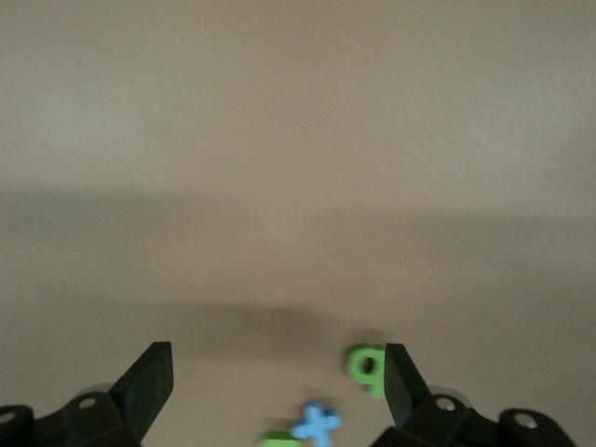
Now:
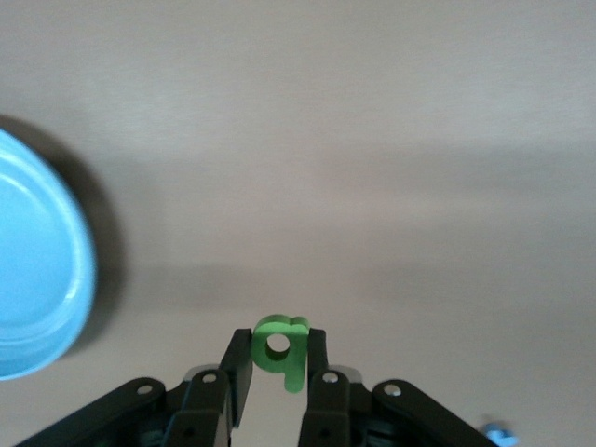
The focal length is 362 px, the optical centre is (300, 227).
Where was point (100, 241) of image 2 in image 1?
out of view
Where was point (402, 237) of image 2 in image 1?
[201, 146]
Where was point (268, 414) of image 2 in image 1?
[35, 378]
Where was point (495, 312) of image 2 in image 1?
[318, 252]
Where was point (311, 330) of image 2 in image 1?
on the gripper
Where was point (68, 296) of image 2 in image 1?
out of view
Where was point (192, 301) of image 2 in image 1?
out of view
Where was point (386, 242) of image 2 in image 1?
[182, 151]
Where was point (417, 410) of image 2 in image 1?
on the gripper
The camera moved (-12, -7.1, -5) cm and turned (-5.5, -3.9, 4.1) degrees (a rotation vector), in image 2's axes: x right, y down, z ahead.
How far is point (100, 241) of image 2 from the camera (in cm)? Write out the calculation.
Match in image 1: out of view, so can't triangulate
Estimated depth ≈ 26.8 cm
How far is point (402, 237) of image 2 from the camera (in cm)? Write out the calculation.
Match in image 1: (201, 146)
Lens distortion: small
Without the rotation = (201, 146) rotated by (5.5, 3.9, -4.1) degrees = (218, 117)
Parallax in x = 218 − 402 = -184 px
Pixels from centre = 218 − 300 = -82 px
Depth = (focal length × move right − pixels from centre × move ahead) ÷ parallax = (362 × (-12) − (-82) × (-5)) ÷ (-184) = (-4344 − 410) ÷ (-184) = -4754 ÷ (-184) = 25.8 cm
